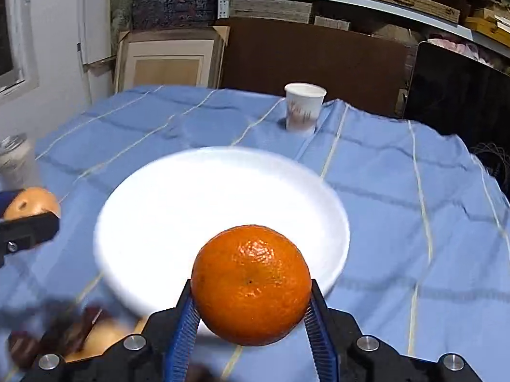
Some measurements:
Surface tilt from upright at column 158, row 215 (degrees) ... 83
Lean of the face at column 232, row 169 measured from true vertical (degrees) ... 58
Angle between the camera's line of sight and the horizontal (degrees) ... 37
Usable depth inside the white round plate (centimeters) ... 3.0
